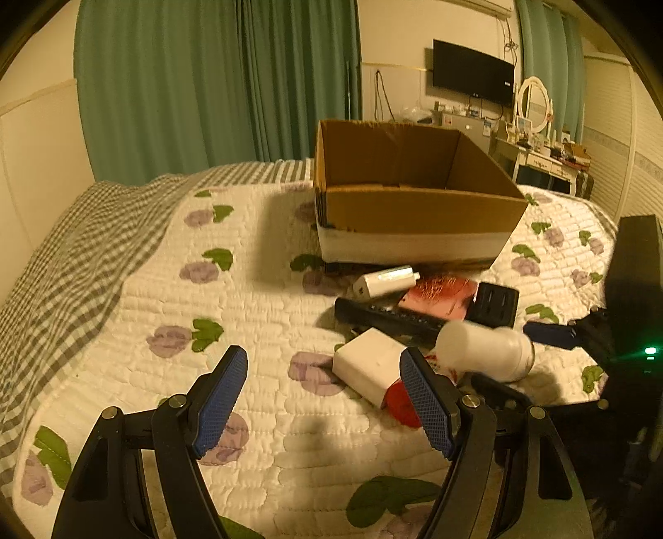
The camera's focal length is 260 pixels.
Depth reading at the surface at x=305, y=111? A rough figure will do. approximately 1773 millimetres
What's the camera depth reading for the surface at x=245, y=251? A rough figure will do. approximately 303 millimetres
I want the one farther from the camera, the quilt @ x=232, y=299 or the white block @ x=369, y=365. the quilt
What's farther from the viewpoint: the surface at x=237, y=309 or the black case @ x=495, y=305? the surface at x=237, y=309
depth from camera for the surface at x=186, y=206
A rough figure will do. approximately 358 millimetres
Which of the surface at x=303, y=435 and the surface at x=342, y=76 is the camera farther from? the surface at x=342, y=76
